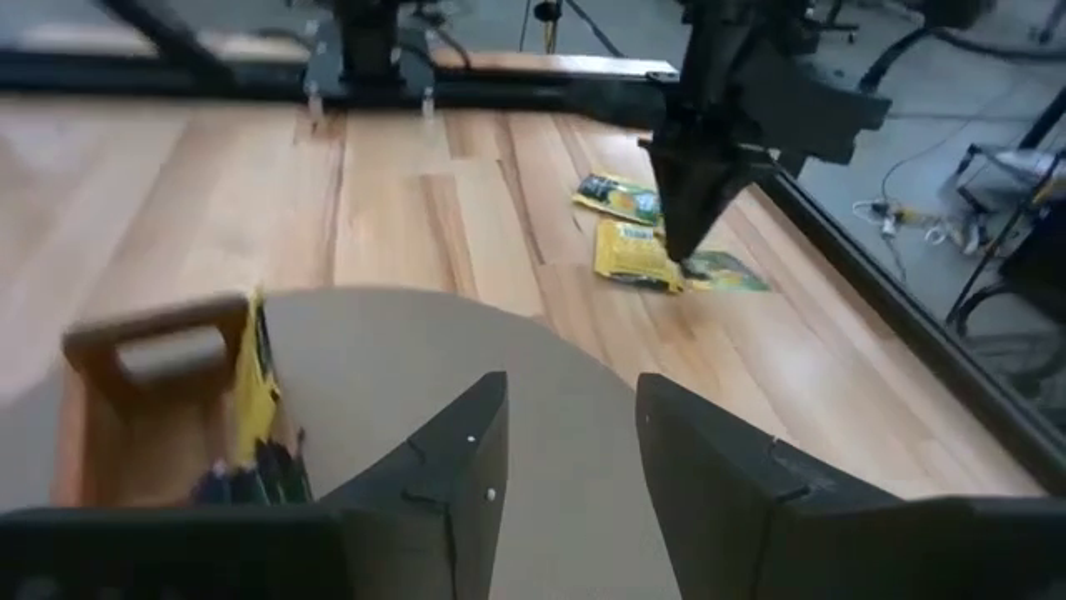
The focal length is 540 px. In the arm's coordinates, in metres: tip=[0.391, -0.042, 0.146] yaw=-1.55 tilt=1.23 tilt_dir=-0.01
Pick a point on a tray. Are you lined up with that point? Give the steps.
Tray: at (159, 339)
Spot straight below the gripper: below the picture
Error right in the picture ≈ -0.162 m
Error up in the picture ≈ 0.094 m
Picture right, in the arm's axes = (cos(yaw), sin(yaw)) = (cos(-1.55), sin(-1.55)) = (0.021, -1.000)
Picture up, in the arm's axes = (-sin(yaw), cos(yaw)) = (1.000, 0.021)
Move = error right · picture right + error up · picture up = -0.162 · (0.021, -1.000) + 0.094 · (1.000, 0.021) = (0.091, 0.164) m
Goal = tip + move = (0.391, -0.042) + (0.091, 0.164) = (0.482, 0.122) m
Length of the move = √(0.091² + 0.164²) = 0.188 m
Lined up (within 0.02 m)? 0.188 ≥ 0.02, so no
